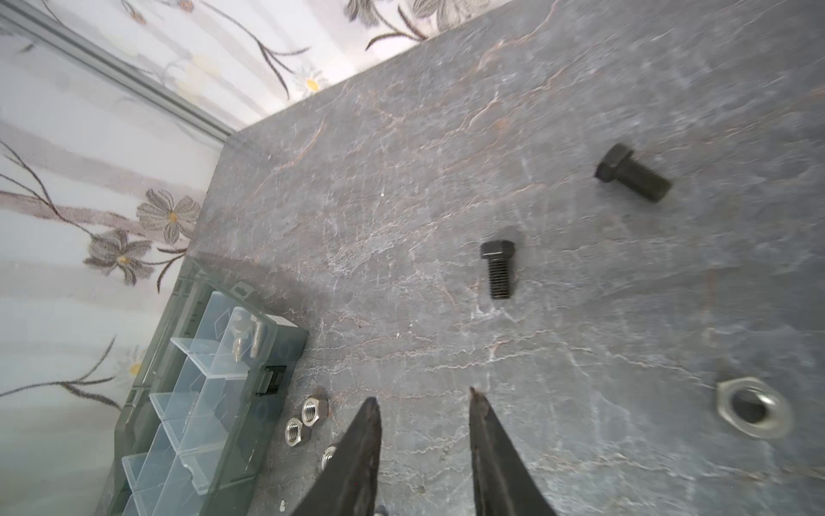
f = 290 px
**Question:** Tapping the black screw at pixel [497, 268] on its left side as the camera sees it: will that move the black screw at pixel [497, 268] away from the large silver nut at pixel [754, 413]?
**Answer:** no

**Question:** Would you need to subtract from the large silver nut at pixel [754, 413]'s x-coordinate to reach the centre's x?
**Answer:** yes

